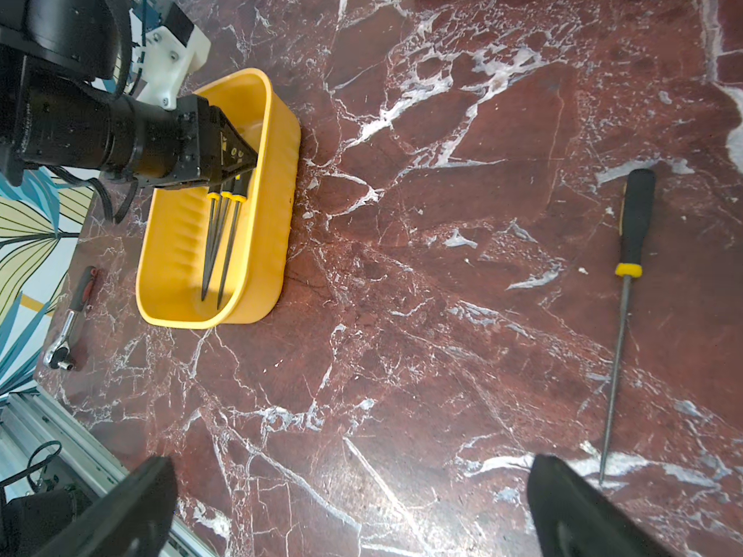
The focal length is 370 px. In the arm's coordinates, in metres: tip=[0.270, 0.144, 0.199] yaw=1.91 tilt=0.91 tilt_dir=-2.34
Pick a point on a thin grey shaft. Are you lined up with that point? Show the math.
Thin grey shaft: at (626, 289)
Going straight down, the gripper lands at: (491, 429)
Error right in the picture ≈ 0.089 m
Error up in the picture ≈ 0.077 m
Picture right, in the arm's axes = (cos(yaw), sin(yaw)) = (cos(1.91), sin(1.91)) = (-0.333, 0.943)
Picture up, in the arm's axes = (-sin(yaw), cos(yaw)) = (-0.943, -0.333)
Move = error right × picture right + error up × picture up = 0.089 × (-0.333, 0.943) + 0.077 × (-0.943, -0.333) = (-0.102, 0.058) m
Target = tip + move = (0.270, 0.144) + (-0.102, 0.058) = (0.168, 0.202) m
Distance to move = √((-0.102)² + 0.058²) = 0.117 m
Lined up (within 0.02 m)? 0.117 ≥ 0.02, so no
